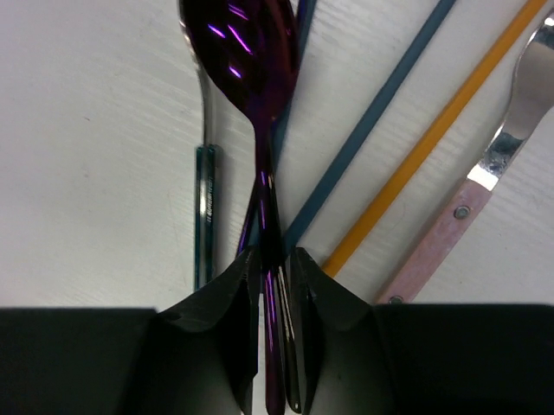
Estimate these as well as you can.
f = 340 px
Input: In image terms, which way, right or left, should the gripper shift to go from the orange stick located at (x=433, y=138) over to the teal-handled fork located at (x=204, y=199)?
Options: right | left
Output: left
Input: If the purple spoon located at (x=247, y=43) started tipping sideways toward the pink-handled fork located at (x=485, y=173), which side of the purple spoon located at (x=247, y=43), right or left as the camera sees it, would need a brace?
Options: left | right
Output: right
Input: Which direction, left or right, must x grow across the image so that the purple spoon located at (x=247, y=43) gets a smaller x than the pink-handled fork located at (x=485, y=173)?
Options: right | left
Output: right
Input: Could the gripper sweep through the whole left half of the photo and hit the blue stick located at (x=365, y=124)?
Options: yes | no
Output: no
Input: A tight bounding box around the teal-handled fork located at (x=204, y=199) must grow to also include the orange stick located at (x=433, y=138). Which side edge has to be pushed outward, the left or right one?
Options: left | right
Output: right
